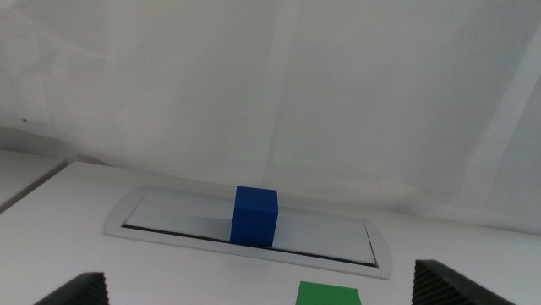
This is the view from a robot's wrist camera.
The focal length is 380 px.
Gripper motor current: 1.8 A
Query: Please tell me whether the spot at (x=162, y=286) or the spot at (x=68, y=84) is farther from the camera.
Result: The spot at (x=68, y=84).
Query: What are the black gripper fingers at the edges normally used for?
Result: They are used to grasp and hold objects.
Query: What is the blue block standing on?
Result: On the grey-framed panel in the white surface.
Query: Report the depth value at the blue cube at (x=254, y=215).
Result: 40.7 centimetres.
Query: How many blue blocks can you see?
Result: There is one blue block.
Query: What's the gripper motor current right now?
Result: 1.8 A
Query: Depth ordering question: the grey-framed plate at (x=170, y=222) in front of the spot at (x=482, y=176) relative to the camera? True or false?
Result: True.
